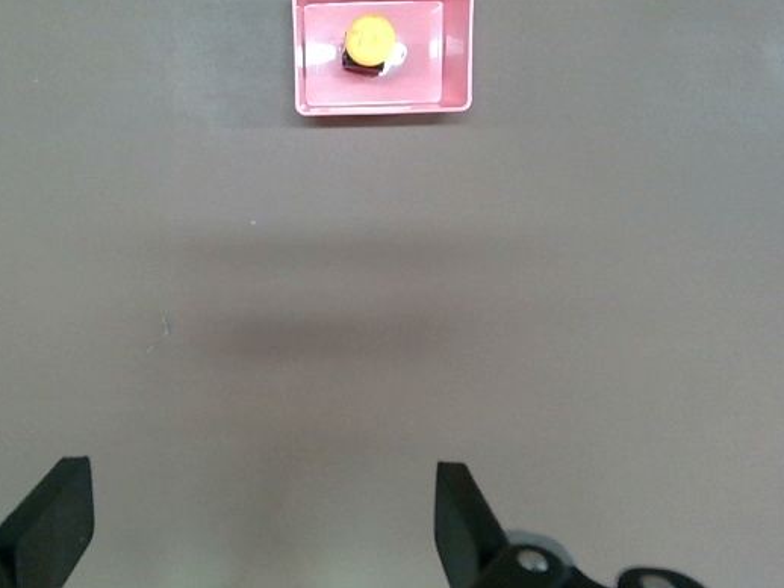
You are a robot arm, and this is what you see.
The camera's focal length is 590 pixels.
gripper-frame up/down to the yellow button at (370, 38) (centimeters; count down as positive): -20
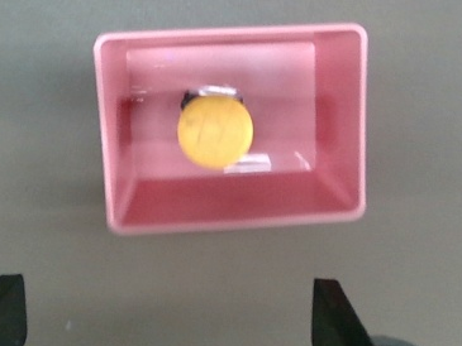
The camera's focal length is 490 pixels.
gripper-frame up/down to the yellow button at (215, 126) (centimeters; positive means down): -4
